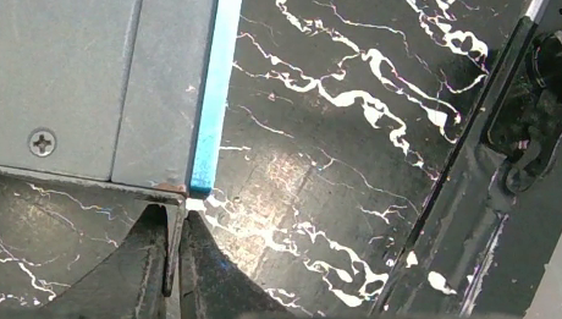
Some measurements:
Find the distance between point (229, 295) and the camera. Round it. Answer: 3 inches
please estimate depth for point (424, 269)
Round it. Answer: 19 inches
Order point (70, 237) and point (538, 281) by distance to the camera: which is closest? Answer: point (70, 237)
Is point (257, 307) further back in the scene than point (488, 192)? True or false? Answer: false
How far off is point (149, 192) from whoever took this picture? Round it. Answer: 4 inches
